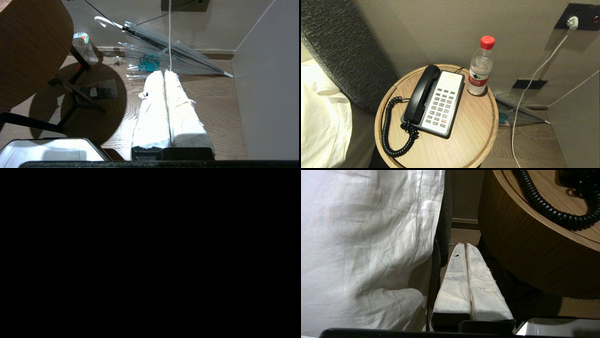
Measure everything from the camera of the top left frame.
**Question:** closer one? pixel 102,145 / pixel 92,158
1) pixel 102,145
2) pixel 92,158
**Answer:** 2) pixel 92,158

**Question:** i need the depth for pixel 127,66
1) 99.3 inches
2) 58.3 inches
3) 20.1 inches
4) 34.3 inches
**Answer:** 4) 34.3 inches

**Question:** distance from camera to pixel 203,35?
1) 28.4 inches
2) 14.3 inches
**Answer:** 1) 28.4 inches

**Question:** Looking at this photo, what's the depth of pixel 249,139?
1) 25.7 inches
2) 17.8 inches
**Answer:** 1) 25.7 inches

